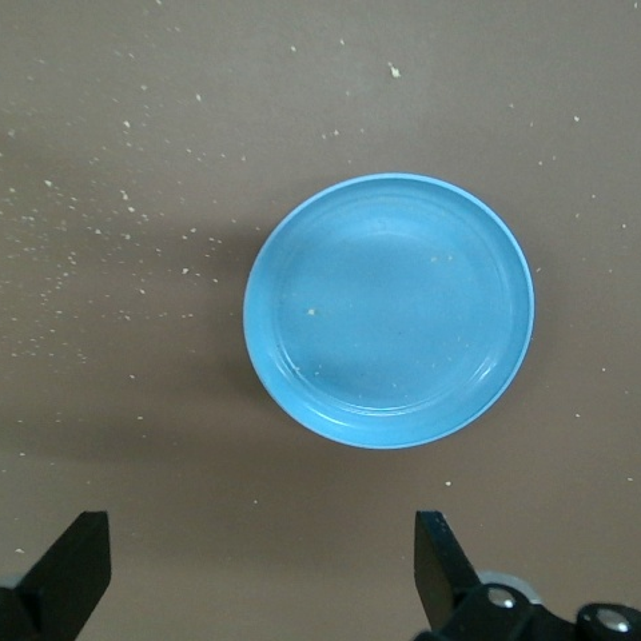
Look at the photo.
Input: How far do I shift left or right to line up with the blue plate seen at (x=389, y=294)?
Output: Right by 7.5 cm.
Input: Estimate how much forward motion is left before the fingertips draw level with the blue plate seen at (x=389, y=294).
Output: ~21.1 cm.
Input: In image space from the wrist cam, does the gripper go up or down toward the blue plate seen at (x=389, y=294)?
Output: Up.
